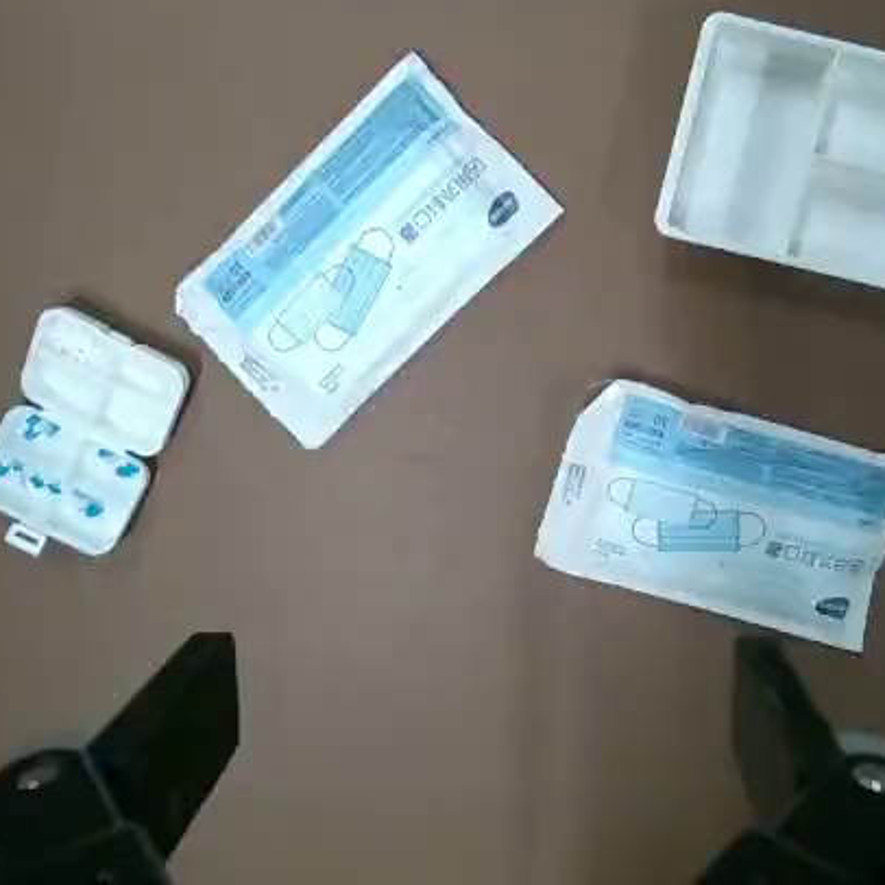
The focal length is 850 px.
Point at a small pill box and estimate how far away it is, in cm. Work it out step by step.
Pixel: (64, 469)
Opposite edges: (6, 412), (149, 472)
Size in pixels = sqrt((149 - 6)^2 + (472 - 412)^2) = 155 px
Real size: about 11.0 cm
Distance from the camera = focal length * real size / size in pixels = 850 * 11.0 / 155 = 60.3 cm
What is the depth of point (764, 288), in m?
0.584
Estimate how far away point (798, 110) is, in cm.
56.8
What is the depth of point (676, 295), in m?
0.586
